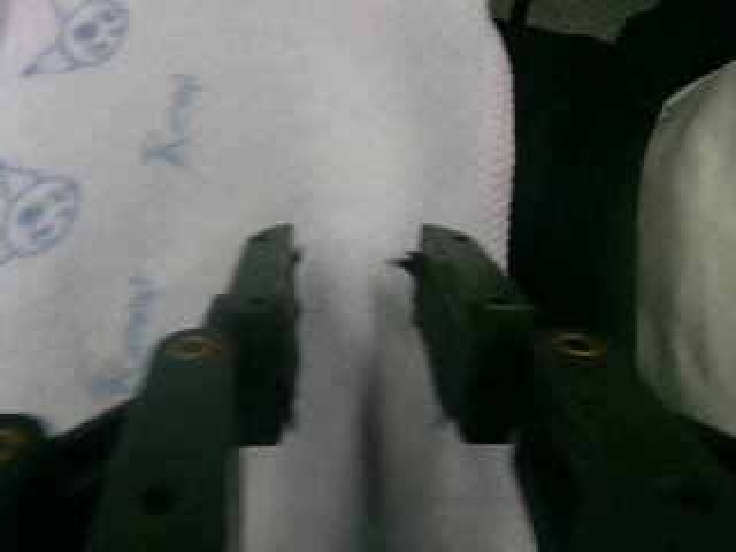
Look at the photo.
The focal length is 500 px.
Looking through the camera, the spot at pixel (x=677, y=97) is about 7.6 inches away.
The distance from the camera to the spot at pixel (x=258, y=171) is 4.8 inches.
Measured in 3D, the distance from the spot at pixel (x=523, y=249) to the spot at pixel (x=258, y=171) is 4.4 inches.
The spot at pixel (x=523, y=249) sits 7.6 inches from the camera.
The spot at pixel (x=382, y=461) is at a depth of 3.9 inches.
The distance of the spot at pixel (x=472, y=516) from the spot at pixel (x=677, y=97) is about 6.8 inches.
